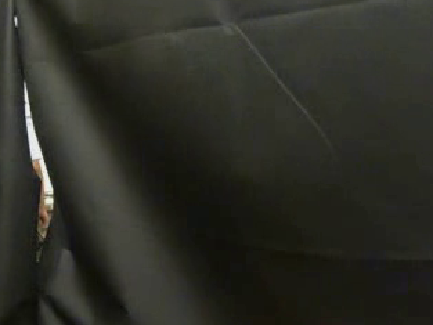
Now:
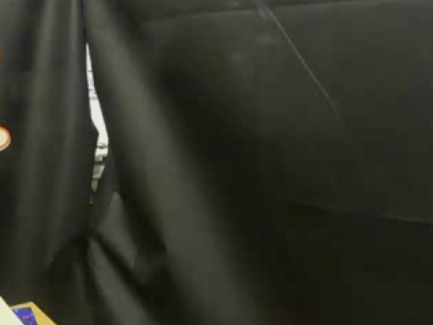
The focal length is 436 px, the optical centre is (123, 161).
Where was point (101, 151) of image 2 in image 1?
[47, 201]
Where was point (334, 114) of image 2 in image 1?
[321, 141]
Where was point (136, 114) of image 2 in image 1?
[83, 155]
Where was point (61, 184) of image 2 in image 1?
[2, 241]
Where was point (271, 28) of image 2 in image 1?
[237, 45]
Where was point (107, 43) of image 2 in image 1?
[47, 76]
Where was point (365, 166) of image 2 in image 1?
[364, 201]
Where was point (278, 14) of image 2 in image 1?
[244, 28]
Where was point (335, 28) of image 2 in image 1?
[315, 39]
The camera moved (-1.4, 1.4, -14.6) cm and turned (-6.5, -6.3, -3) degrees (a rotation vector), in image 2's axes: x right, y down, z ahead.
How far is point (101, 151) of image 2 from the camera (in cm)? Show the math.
Match in image 1: (47, 201)
Lens distortion: too large to triangulate
Depth ≈ 125.9 cm
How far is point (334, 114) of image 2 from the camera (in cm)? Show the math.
Match in image 1: (321, 141)
Lens distortion: too large to triangulate
Depth ≈ 67.6 cm
